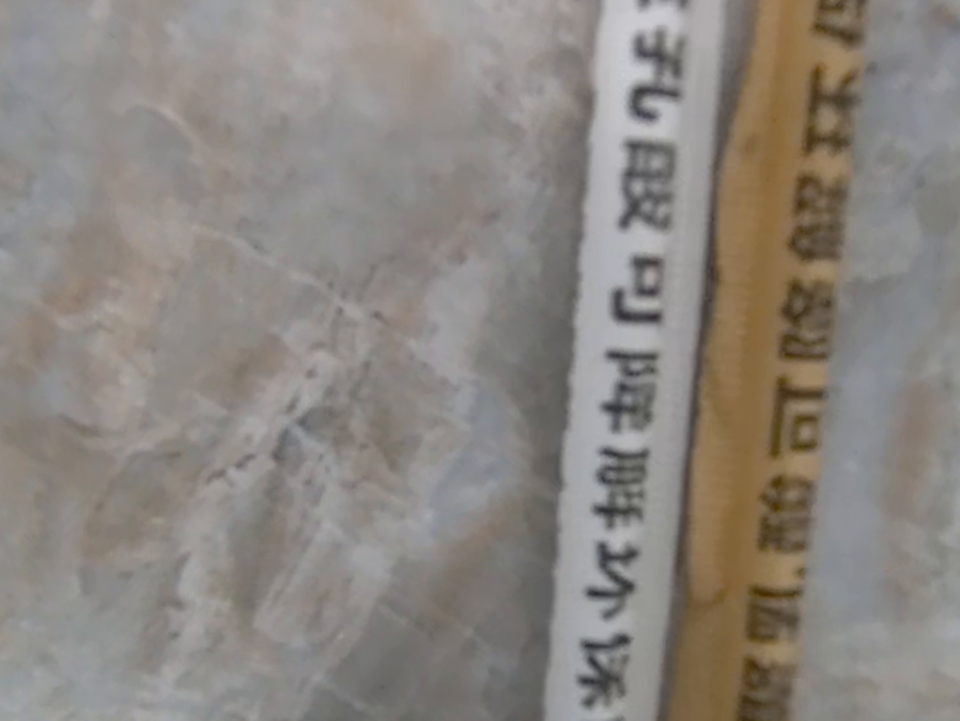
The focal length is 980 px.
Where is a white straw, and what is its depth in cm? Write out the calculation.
Position in the image: (644, 351)
Endpoints: (562, 451), (682, 461)
Apparent span = √((682 - 562)² + (461 - 451)²) = 120 px
Physical span ≈ 1.1 cm
Depth = focal length · physical span / apparent span = 980 · 1.1 / 120 = 9.0 cm
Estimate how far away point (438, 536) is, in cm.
8.9
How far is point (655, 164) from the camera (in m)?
0.08
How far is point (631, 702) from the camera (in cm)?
8.9
